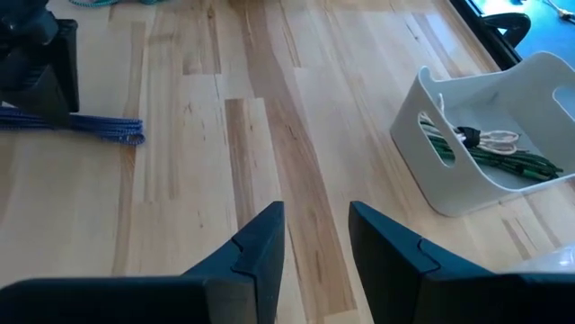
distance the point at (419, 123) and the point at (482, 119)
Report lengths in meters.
The distance is about 0.144 meters.

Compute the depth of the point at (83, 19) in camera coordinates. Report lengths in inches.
I'd estimate 14.1 inches.

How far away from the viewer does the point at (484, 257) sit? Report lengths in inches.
Looks like 11.0 inches.

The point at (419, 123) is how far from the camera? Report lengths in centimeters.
Estimated at 28.3 centimeters.

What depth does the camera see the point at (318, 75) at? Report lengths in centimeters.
36.9 centimeters, roughly.

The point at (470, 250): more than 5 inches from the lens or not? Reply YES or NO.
YES.

